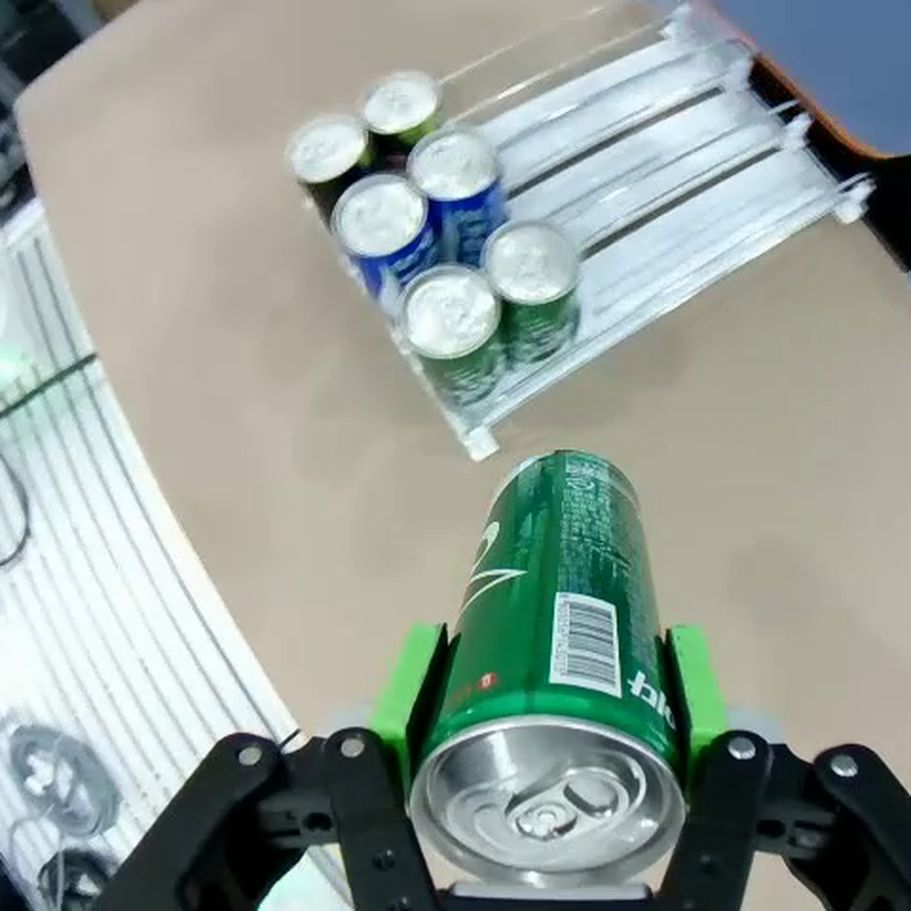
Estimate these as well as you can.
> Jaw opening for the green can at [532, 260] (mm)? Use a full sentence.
To fit around the green can at [532, 260], the fingers should spread 41mm.
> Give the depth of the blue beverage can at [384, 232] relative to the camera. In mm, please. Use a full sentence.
The blue beverage can at [384, 232] appears at a camera distance of 351mm.
